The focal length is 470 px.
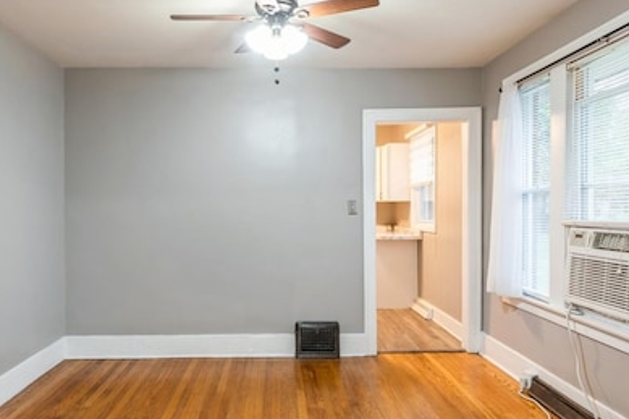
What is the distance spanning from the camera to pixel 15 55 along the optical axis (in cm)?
324

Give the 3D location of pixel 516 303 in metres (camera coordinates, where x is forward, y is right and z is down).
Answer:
(3.72, 1.53, 0.72)

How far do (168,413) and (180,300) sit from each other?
1286 mm

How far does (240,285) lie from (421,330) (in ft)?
6.88

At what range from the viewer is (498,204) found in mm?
3754

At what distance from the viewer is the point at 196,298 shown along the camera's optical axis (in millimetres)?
4133

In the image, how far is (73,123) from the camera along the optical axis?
13.2ft

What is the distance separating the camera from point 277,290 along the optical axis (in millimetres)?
4207

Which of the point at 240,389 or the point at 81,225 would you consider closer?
the point at 240,389

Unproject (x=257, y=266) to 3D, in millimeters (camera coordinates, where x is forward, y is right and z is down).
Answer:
(4194, -523, 513)

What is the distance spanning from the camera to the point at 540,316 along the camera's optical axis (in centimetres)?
341

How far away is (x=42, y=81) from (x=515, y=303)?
4.14 metres

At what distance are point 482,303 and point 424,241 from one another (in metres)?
1.56

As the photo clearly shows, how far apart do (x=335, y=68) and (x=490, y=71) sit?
1347 millimetres

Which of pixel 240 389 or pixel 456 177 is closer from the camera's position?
pixel 240 389

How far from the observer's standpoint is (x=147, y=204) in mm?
4095

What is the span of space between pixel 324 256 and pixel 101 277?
201cm

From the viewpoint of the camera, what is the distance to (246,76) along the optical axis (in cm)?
416

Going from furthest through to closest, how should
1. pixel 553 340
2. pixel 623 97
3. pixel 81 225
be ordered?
pixel 81 225 → pixel 553 340 → pixel 623 97

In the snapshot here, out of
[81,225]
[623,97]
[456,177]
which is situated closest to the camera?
[623,97]

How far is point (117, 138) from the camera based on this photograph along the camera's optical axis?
406 cm

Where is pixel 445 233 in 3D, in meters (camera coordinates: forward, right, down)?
(5.11, 1.37, 0.26)

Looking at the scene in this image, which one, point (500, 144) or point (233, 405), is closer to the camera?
point (233, 405)
